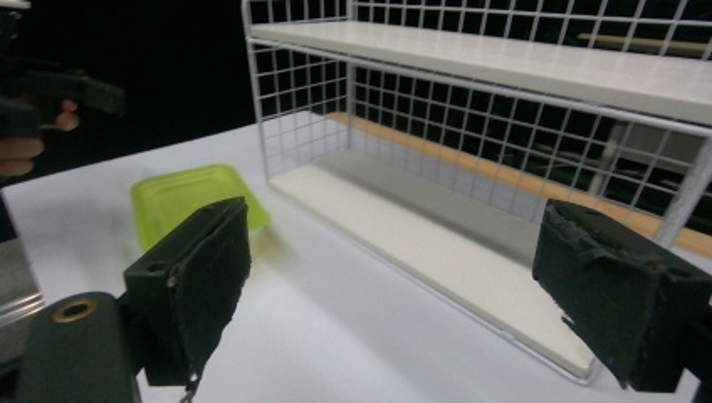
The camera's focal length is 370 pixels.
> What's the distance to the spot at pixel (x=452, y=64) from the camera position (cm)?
24.8 centimeters
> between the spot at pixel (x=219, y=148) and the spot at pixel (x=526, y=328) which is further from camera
the spot at pixel (x=219, y=148)
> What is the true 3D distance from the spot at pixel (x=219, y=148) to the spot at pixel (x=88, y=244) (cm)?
26.1 centimeters
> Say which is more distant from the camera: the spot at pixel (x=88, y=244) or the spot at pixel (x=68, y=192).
the spot at pixel (x=68, y=192)
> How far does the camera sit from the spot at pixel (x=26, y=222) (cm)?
41.7 centimeters
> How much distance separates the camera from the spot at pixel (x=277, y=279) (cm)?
34.6 centimeters
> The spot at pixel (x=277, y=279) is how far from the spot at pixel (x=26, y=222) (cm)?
31.8 centimeters
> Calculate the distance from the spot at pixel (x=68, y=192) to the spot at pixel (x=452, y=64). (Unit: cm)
50.5 centimeters
